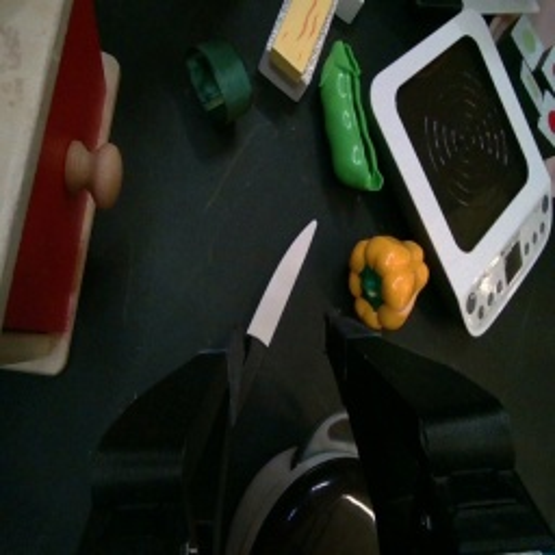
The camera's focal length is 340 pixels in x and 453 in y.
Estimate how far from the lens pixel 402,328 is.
27.8 centimeters
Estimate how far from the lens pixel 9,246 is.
9.6 centimeters
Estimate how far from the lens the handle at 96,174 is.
15.3 centimeters
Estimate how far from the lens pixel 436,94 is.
27.7 centimeters
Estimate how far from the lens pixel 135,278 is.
21.5 centimeters
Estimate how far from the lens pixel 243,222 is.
24.2 centimeters
